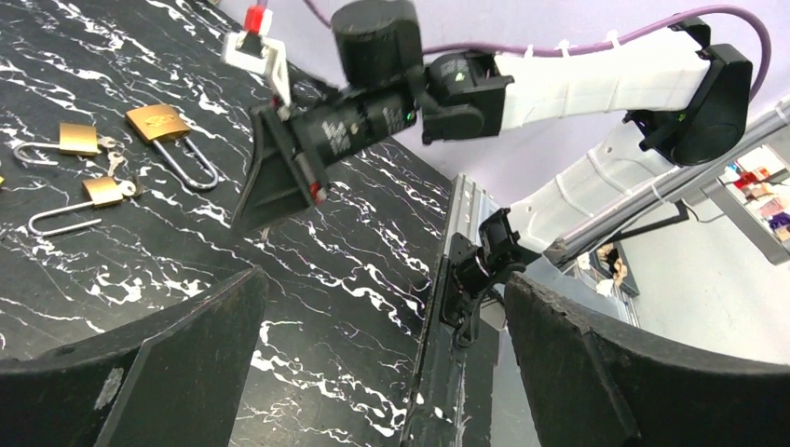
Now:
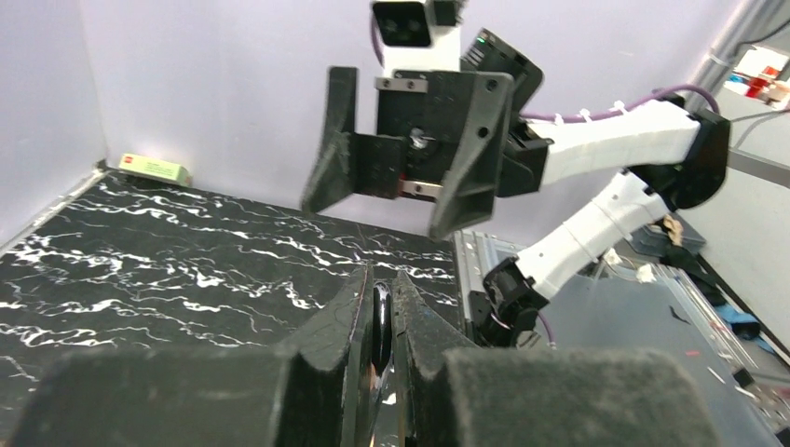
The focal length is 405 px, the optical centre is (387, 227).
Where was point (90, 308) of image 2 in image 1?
[75, 72]
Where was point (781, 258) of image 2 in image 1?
[691, 331]
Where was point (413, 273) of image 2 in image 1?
[410, 193]
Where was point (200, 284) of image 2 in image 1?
[202, 105]
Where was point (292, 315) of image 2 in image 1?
hidden
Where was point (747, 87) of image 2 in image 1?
[739, 177]
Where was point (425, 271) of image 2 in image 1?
[421, 196]
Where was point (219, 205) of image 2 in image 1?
hidden
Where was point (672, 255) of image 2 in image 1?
hidden
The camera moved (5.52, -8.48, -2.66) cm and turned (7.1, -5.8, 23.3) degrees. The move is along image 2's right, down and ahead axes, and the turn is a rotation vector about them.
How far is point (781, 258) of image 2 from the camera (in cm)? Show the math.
Match in image 1: (691, 331)
Lens distortion: small
Corrected for the turn = (691, 331) rotated by (-7.1, 5.8, -23.3) degrees = (797, 242)
Disparity in x = 797 - 781 = 16 px
Pixels from centre = 797 - 387 = 410 px
Depth = (focal length * move right - pixels from centre * move ahead) / disparity = (405 * 5.52 - 410 * (-2.66)) / 16 = (2235.6 - (-1090.6)) / 16 = 3326.2 / 16 = 207.9 cm
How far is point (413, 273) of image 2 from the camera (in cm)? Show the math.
Match in image 1: (410, 193)
Lens distortion: small
Corrected for the turn = (410, 193) rotated by (-7.1, 5.8, -23.3) degrees = (445, 227)
Disparity in y = 227 - 273 = -46 px
Pixels from centre = 227 - 227 = 0 px
Depth = (focal length * move down - pixels from centre * move ahead) / disparity = (405 * (-8.48) - 0 * (-2.66)) / (-46) = (-3434.4 - 0) / (-46) = -3434.4 / (-46) = 74.7 cm
